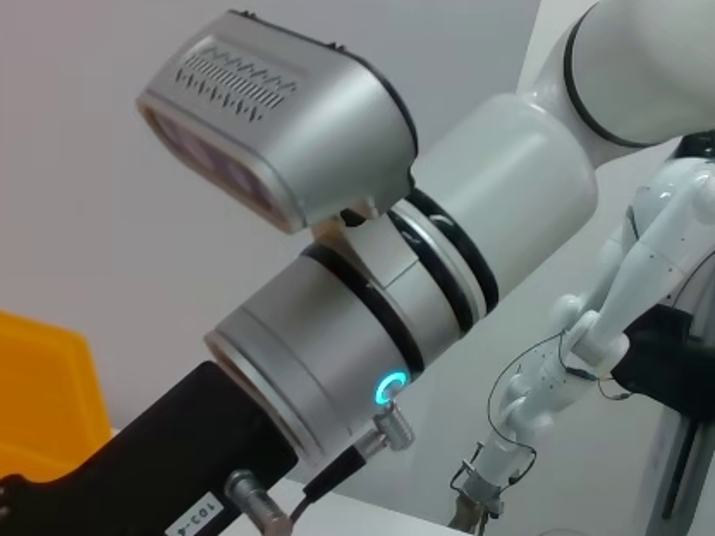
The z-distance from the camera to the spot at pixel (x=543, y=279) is 2375 millimetres.
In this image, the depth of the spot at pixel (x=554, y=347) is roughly 1902 millimetres.
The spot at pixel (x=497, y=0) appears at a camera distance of 781 millimetres.
